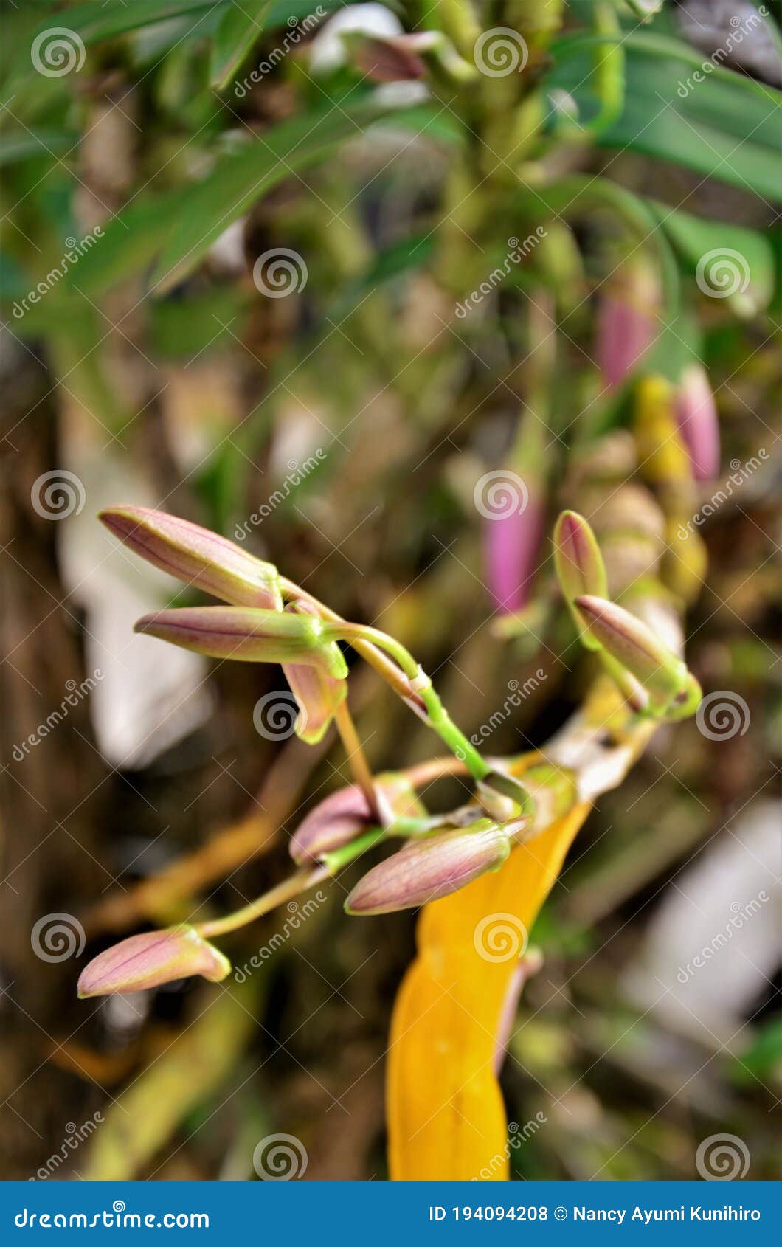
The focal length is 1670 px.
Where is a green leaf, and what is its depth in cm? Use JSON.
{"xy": [252, 182], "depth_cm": 32.1}
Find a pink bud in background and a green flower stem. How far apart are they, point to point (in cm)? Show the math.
Pink bud in background: at (153, 963), depth ≈ 25.6 cm
Green flower stem: at (423, 691), depth ≈ 24.7 cm
Offset across the image ≈ 5.9 cm
Depth offset = 25.6 − 24.7 = 0.9 cm
Straight-line distance = √(offset across the image² + depth offset²) = √(5.9² + 0.9²) = 6.0 cm
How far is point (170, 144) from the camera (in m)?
0.425
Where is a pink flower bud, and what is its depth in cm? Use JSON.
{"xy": [247, 636], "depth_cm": 24.0}
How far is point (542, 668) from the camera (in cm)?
42.1
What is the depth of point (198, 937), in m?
0.260
